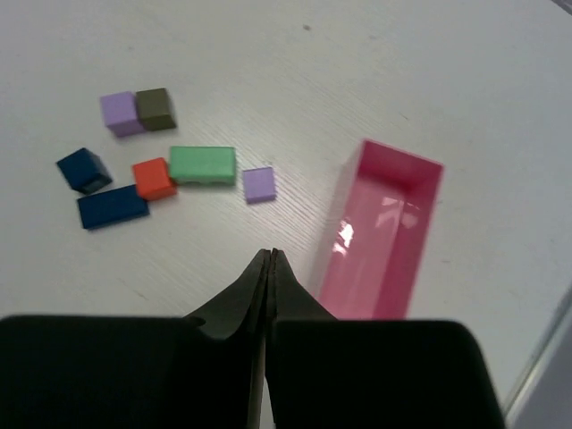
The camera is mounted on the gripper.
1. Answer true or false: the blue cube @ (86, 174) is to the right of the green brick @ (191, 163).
false
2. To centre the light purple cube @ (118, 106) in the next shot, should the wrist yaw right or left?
left
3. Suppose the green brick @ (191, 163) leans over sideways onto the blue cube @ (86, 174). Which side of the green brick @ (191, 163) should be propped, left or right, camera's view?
left
